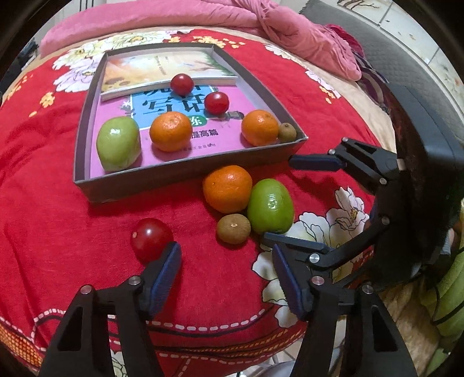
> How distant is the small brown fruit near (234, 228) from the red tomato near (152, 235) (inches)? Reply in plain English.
The straight-line distance between the red tomato near (152, 235) and the small brown fruit near (234, 228) is 2.4 in.
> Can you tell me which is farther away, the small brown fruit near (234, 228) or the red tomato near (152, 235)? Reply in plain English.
Given the small brown fruit near (234, 228) and the red tomato near (152, 235), the farther one from the lens is the small brown fruit.
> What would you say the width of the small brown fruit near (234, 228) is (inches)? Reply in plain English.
Side to side, the width of the small brown fruit near (234, 228) is about 1.1 in.
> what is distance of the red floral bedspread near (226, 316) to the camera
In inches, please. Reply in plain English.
Relative to the camera, the red floral bedspread near (226, 316) sits at a depth of 4.7 in.
